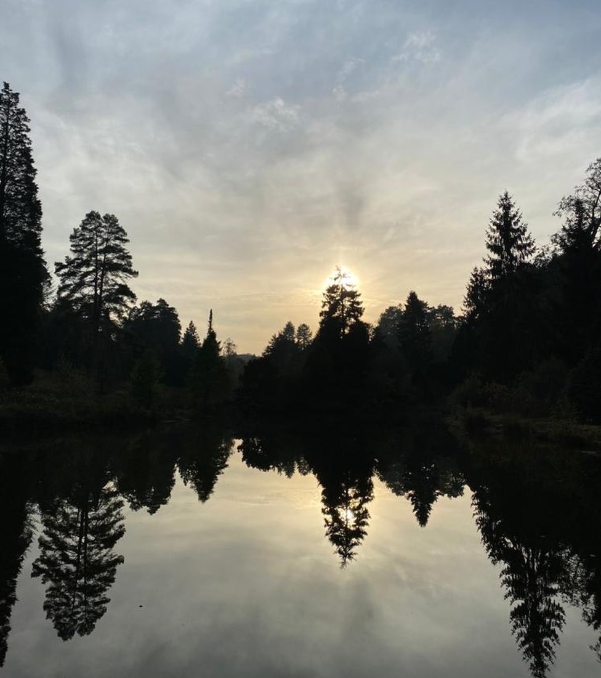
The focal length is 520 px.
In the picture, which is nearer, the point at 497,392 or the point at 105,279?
the point at 497,392

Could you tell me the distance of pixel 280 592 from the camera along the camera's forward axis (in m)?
6.28

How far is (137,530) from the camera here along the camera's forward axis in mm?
9023

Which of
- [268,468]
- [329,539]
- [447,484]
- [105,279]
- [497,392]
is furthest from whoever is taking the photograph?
[105,279]

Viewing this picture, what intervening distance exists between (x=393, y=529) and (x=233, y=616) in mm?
4569

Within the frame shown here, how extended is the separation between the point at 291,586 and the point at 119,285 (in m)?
38.5

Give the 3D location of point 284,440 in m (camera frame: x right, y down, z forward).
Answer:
(-0.94, 5.83, 29.78)

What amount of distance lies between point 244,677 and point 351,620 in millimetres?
1524

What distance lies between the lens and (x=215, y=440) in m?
27.9

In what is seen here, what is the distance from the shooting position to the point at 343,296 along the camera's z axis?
5606 centimetres

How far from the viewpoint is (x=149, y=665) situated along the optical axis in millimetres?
4504

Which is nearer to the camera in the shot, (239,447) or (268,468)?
(268,468)

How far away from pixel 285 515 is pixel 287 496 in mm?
2172

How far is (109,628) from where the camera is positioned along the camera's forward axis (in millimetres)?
5246

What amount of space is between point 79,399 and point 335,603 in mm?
29834

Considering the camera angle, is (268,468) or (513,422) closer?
(268,468)

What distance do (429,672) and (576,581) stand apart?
3091mm

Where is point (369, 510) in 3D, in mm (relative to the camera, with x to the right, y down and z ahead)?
(1481, 3665, 11055)

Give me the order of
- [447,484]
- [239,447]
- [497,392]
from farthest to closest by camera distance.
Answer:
[497,392]
[239,447]
[447,484]

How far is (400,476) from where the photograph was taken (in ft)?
51.6

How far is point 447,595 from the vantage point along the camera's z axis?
623cm

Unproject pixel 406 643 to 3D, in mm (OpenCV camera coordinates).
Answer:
(1014, 2919, 4969)

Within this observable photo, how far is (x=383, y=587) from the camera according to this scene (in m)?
6.48
